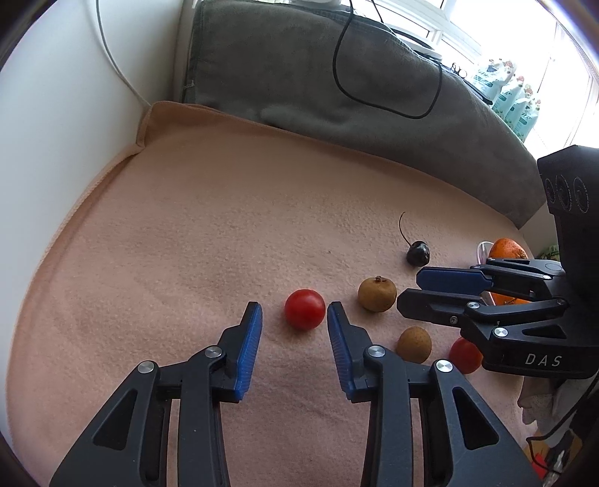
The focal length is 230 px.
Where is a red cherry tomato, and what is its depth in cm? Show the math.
Position in the image: (304, 306)
Opposite edges: (304, 289), (304, 330)
Apparent size = 330 - 289 = 41 px
True size ~ 2.5 cm
Distance from the camera = focal length * true size / apparent size = 230 * 2.5 / 41 = 14.0 cm
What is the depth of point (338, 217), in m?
0.22
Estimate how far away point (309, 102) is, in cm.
26.0
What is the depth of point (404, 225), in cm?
24.2
